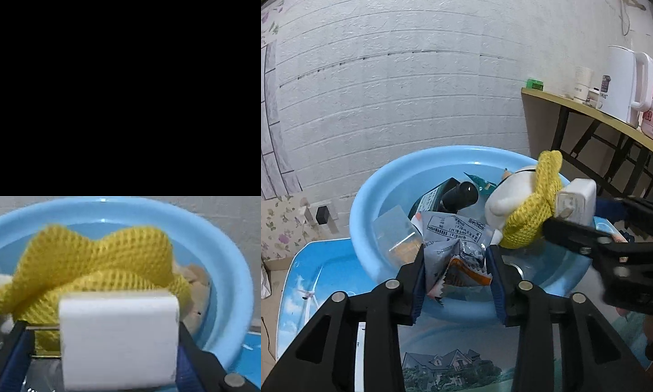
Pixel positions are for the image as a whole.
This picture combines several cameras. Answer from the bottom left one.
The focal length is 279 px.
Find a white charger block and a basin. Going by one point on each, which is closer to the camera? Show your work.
White charger block: pixel (119, 339), depth ≈ 10.1 cm
Basin: pixel (239, 274), depth ≈ 17.3 cm
Depths: 10.1 < 17.3
Closer to the camera: white charger block
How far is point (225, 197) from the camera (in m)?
0.601
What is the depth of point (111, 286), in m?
0.133
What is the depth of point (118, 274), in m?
0.133
